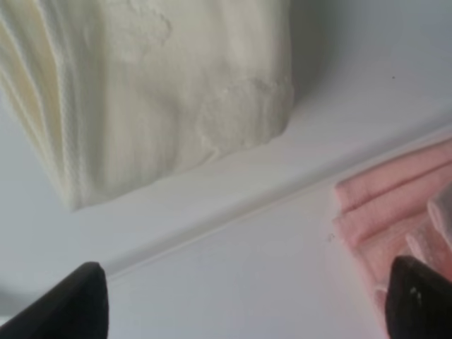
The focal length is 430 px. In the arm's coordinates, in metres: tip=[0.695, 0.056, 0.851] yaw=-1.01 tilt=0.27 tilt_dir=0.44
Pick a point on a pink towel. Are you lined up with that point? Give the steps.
Pink towel: pixel (383, 178)
Spot straight below the gripper: (228, 200)
Error right in the picture ≈ 0.084 m
Error up in the picture ≈ 0.011 m
Picture right, in the arm's axes = (cos(yaw), sin(yaw)) = (cos(-1.01), sin(-1.01)) = (0.532, -0.847)
Picture up, in the arm's axes = (-sin(yaw), cos(yaw)) = (0.847, 0.532)
Move = error right × picture right + error up × picture up = 0.084 × (0.532, -0.847) + 0.011 × (0.847, 0.532) = (0.054, -0.065) m
New position = tip + move = (0.695, 0.056) + (0.054, -0.065) = (0.749, -0.009) m
Length of the move = √(0.054² + (-0.065)²) = 0.085 m
Lined up (within 0.02 m)? 0.085 ≥ 0.02, so no
